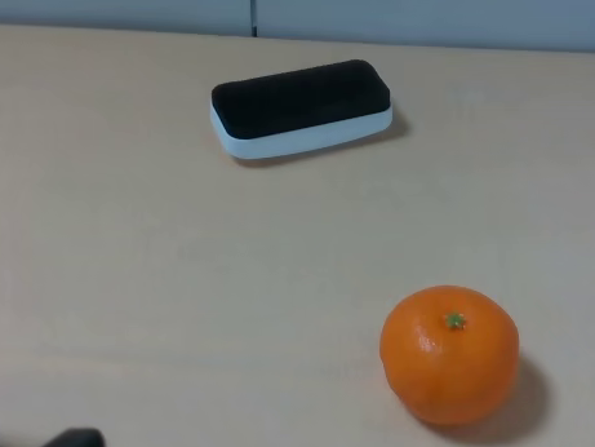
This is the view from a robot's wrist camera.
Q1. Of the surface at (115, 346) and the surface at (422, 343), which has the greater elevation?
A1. surface at (422, 343)

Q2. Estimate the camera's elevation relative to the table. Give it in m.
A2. 0.38

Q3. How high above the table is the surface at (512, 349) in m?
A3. 0.05

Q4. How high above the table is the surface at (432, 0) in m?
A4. 0.04

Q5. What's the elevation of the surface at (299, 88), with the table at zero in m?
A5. 0.03

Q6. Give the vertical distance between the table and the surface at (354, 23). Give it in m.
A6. 0.02

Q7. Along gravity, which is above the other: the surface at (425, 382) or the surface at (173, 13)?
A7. surface at (425, 382)

